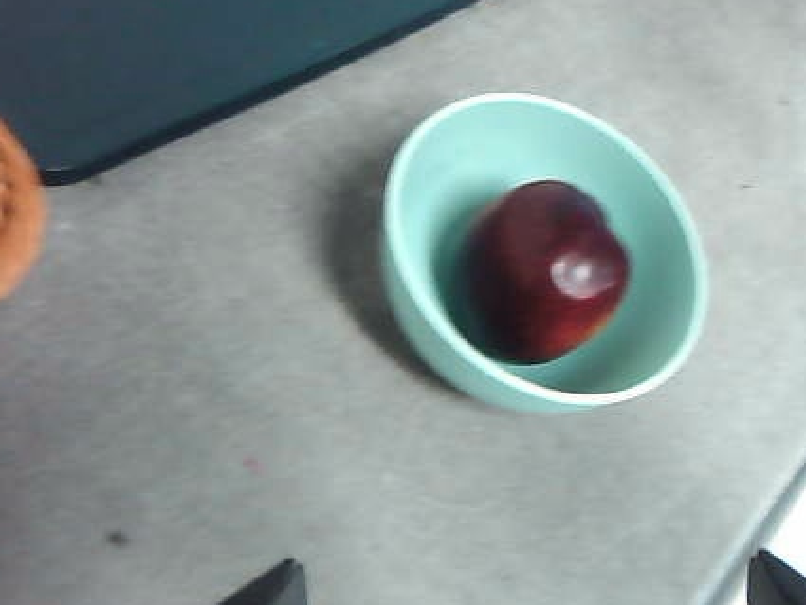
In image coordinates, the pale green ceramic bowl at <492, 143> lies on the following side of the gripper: left.
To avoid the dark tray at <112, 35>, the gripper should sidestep right.
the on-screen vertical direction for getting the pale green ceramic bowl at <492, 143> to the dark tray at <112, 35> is up
